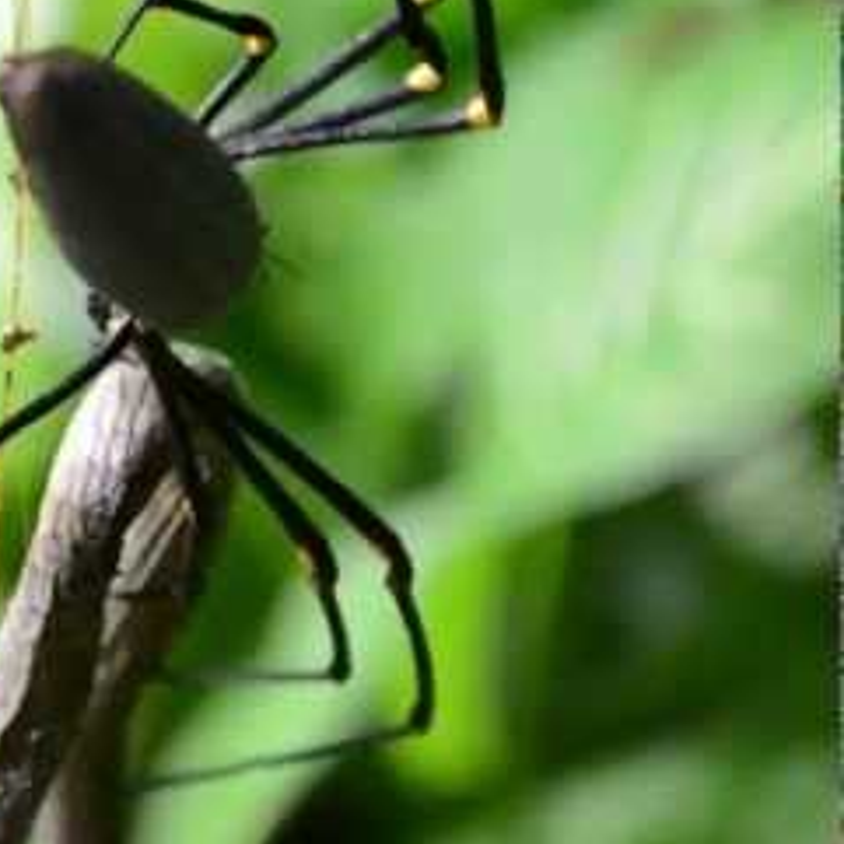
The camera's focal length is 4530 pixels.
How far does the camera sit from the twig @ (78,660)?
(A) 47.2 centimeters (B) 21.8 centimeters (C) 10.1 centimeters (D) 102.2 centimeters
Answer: (A) 47.2 centimeters
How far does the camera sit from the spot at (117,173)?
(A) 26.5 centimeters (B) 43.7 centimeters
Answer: (B) 43.7 centimeters
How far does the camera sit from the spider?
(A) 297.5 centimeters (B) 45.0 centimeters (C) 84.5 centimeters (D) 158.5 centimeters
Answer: (B) 45.0 centimeters
